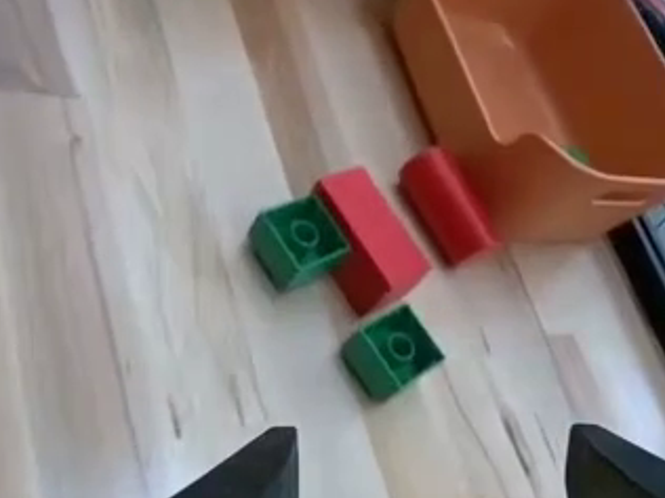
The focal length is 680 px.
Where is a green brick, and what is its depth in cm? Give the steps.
Position in the image: (388, 351)
Edges: (357, 376), (424, 329)
Span in pixels = √((424 - 357)² + (376 - 329)²) = 82 px
Real span ≈ 3.8 cm
Distance = focal length · real span / span in pixels = 680 · 3.8 / 82 = 31.5 cm
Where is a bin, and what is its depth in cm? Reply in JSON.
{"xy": [548, 89], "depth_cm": 47.5}
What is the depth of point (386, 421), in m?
0.306
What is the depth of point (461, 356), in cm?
34.4
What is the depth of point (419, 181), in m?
0.360
